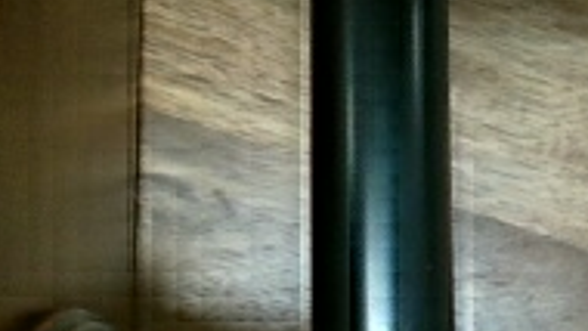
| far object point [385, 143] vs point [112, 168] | Point [112, 168] |
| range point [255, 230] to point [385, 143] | 0.076 m |
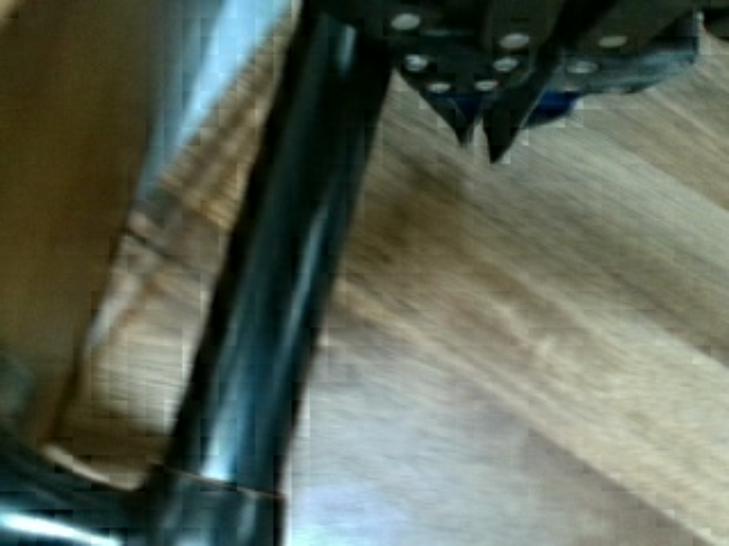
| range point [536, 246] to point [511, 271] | 0.010 m |
